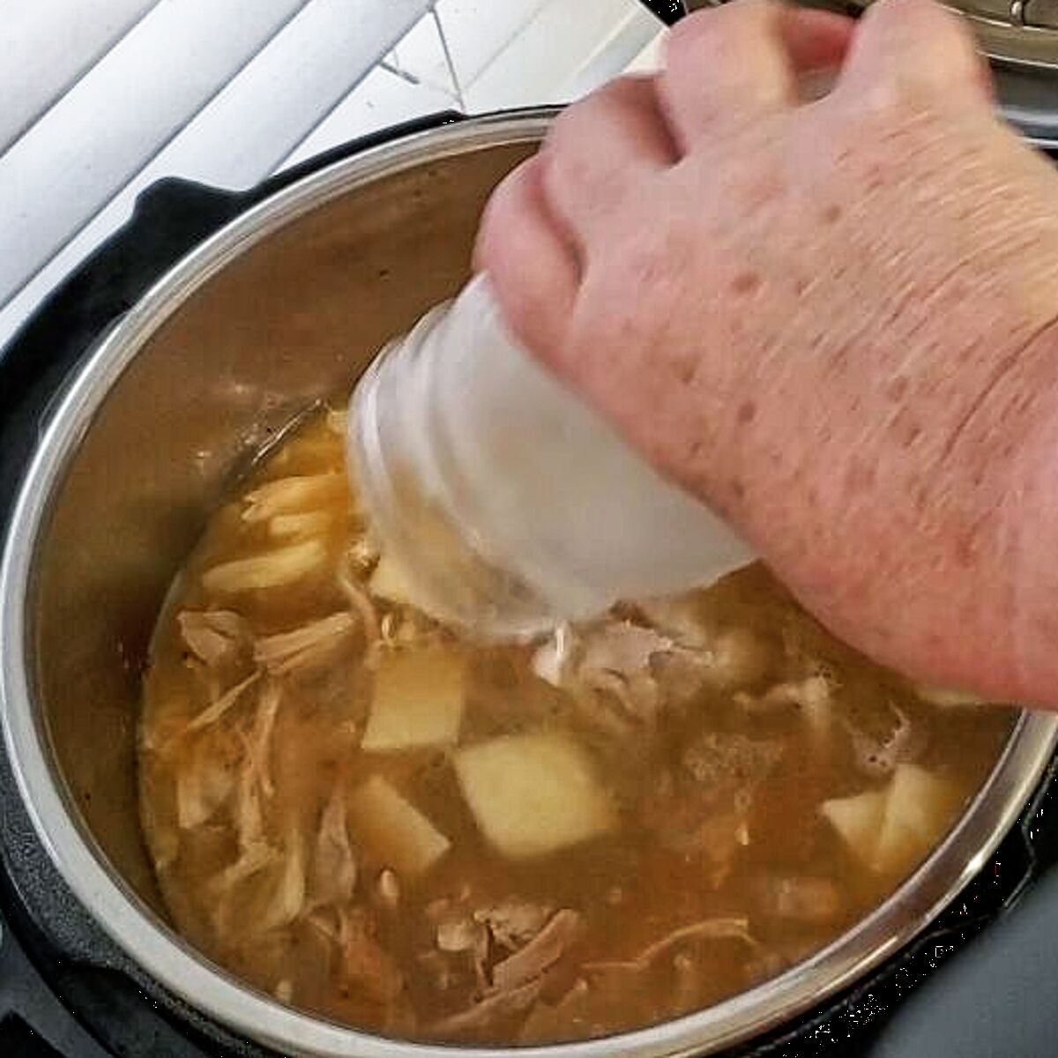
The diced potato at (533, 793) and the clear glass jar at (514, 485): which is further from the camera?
The diced potato is deeper.
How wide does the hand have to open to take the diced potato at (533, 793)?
It measures about 4.0 cm.
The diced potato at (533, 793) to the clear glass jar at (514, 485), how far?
I get 13.7 cm.
